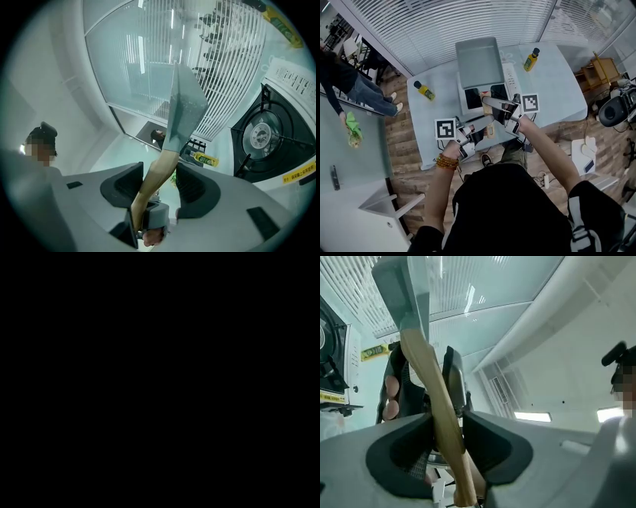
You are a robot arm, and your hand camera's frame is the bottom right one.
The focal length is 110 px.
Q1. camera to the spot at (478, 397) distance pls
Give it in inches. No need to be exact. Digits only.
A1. 149

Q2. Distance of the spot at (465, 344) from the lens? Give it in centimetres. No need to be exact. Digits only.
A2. 135

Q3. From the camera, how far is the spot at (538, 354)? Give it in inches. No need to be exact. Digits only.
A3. 92

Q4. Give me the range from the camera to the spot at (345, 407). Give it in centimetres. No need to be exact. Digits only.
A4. 15

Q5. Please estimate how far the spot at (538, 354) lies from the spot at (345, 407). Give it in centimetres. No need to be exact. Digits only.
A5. 274

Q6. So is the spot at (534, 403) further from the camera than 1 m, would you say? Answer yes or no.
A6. yes

